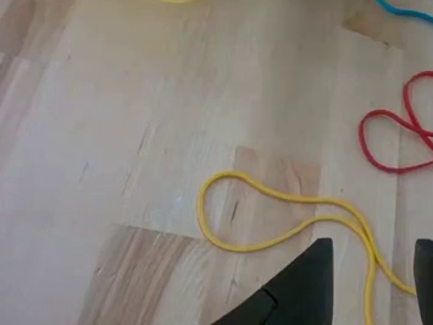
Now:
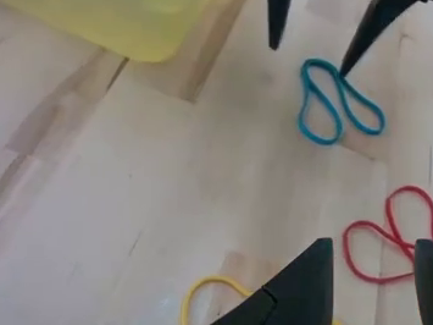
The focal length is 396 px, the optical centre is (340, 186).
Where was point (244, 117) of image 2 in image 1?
[242, 3]
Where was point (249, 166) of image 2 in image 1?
[252, 57]
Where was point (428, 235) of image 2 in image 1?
out of view
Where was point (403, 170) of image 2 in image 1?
[420, 54]
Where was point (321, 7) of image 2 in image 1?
out of view
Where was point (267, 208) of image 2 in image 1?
[276, 101]
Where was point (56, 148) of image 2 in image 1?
[43, 47]
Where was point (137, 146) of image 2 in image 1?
[128, 40]
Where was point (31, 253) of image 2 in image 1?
[37, 157]
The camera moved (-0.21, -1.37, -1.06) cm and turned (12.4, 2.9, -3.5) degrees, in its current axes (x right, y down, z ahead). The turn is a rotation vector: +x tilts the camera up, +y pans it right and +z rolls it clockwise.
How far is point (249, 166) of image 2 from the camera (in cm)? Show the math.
Same point in image 1: (252, 57)
Lens distortion: small
With the camera's turn undone = (252, 57) rotated by (-12.4, -2.9, 3.5) degrees = (241, 140)
Parallax in y = 140 - 166 = -26 px
Pixels from centre = 140 - 186 = -46 px
Depth = (focal length * move down - pixels from centre * move ahead) / parallax = (396 * (-1.37) - (-46) * (-1.06)) / (-26) = (-542.52 - 48.76) / (-26) = -591.28 / (-26) = 22.7 cm
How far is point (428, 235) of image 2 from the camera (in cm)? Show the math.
Same point in image 1: out of view, so can't triangulate
Depth by eye: about 26.1 cm
